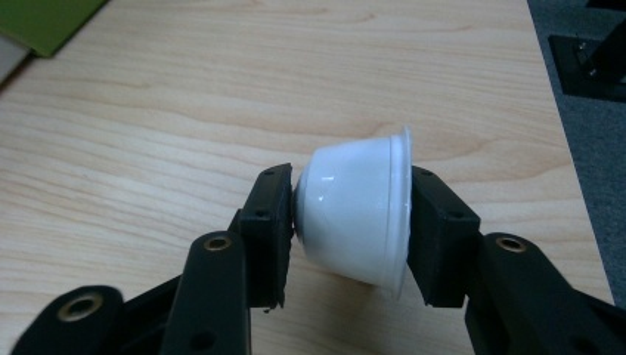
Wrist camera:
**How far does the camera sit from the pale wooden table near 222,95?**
17.9 cm

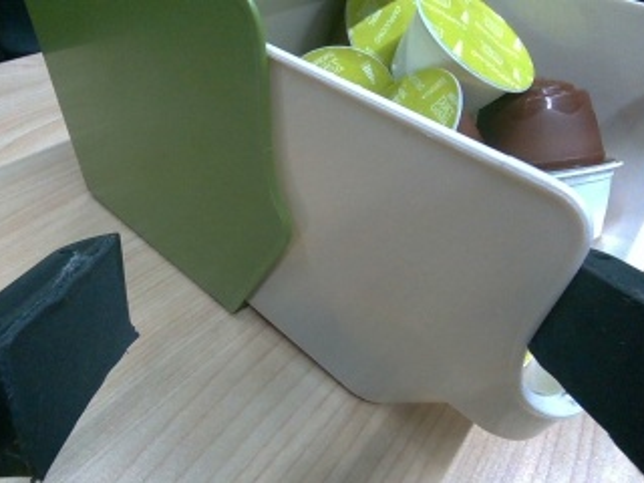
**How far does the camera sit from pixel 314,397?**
16.4 cm

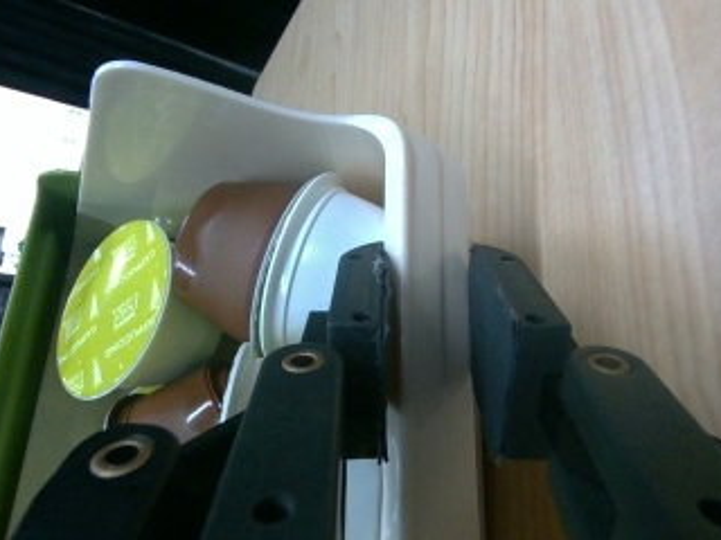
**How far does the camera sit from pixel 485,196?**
16.6 cm

